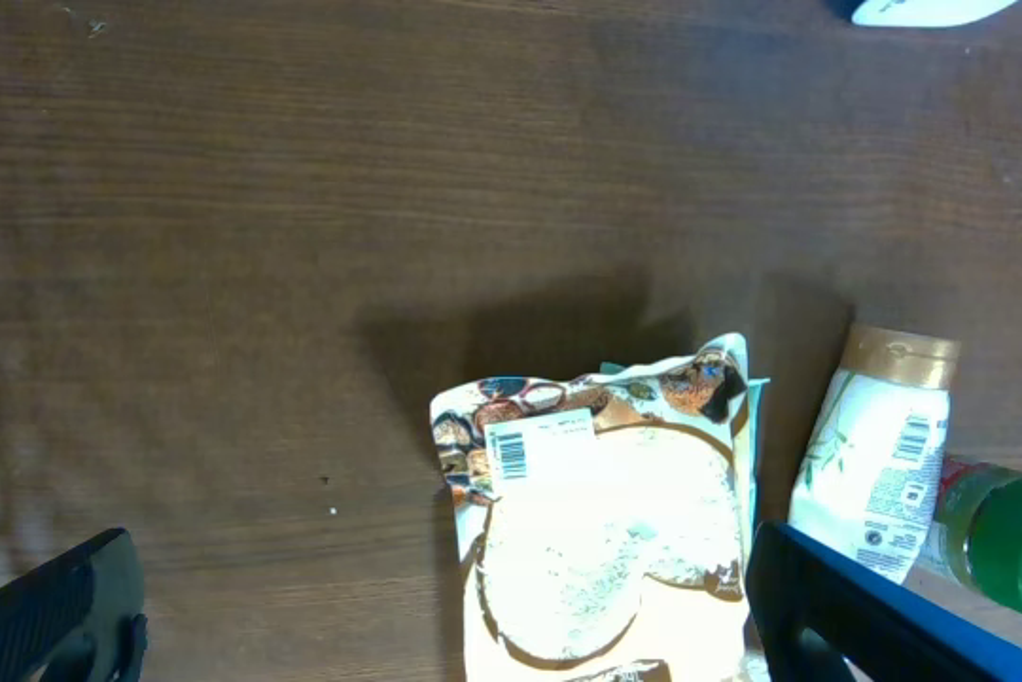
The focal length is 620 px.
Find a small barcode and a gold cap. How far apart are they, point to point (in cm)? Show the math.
Small barcode: pixel (511, 451), depth ~ 28.0 cm
Gold cap: pixel (903, 358), depth ~ 30.4 cm
Offset in the image plane ~ 20.3 cm
Depth offset = 30.4 - 28.0 = 2.4 cm
Total distance = sqrt(offset in the image plane**2 + depth offset**2) = sqrt(20.3**2 + 2.4**2) = 20.4 cm
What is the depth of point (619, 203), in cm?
31.9
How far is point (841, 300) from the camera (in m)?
0.350
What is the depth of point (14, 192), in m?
0.265
